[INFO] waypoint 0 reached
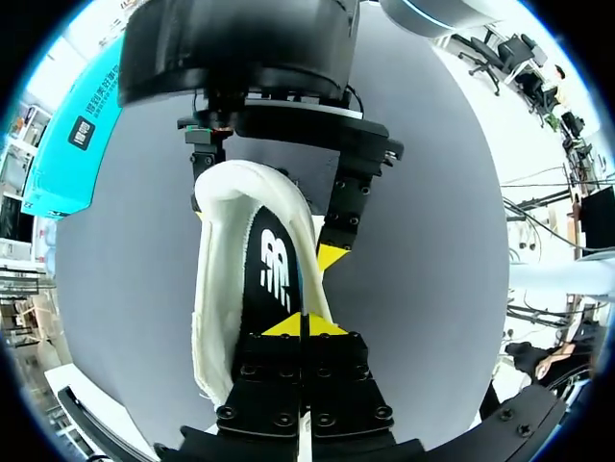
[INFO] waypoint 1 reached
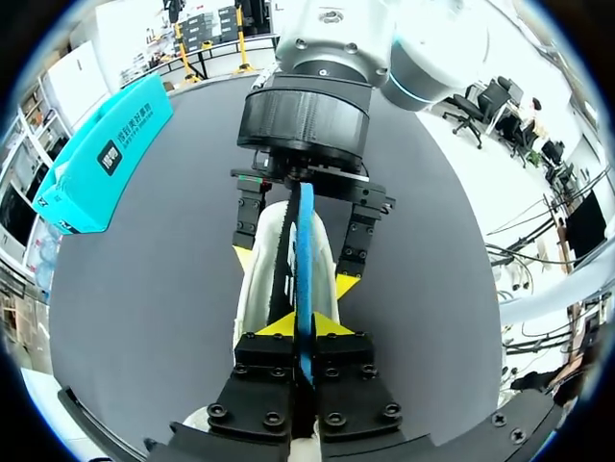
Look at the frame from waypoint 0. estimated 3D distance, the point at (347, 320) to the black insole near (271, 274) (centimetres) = 9
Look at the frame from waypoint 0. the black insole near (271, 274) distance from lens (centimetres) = 15
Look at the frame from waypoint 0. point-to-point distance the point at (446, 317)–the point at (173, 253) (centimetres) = 32
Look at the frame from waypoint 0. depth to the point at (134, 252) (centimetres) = 20
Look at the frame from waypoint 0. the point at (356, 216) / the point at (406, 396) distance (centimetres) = 23
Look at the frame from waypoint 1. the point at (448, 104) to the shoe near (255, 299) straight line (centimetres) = 392
